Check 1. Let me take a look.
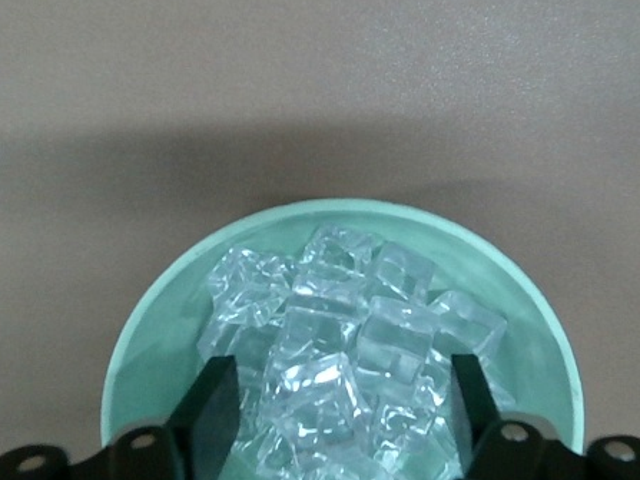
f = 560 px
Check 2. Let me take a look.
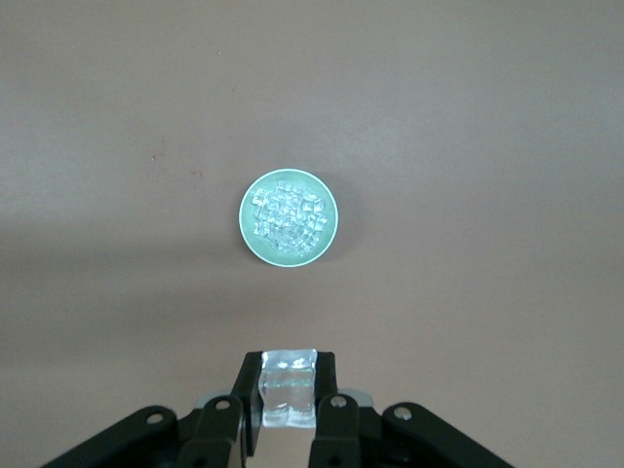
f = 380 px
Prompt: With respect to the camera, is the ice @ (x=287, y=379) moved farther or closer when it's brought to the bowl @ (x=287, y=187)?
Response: farther

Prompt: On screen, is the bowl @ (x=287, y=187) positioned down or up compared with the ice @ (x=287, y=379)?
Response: up

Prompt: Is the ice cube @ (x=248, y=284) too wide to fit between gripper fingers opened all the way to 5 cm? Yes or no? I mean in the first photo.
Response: no

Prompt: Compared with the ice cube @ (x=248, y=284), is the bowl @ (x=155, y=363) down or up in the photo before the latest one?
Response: down

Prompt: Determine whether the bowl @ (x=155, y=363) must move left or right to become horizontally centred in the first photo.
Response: right

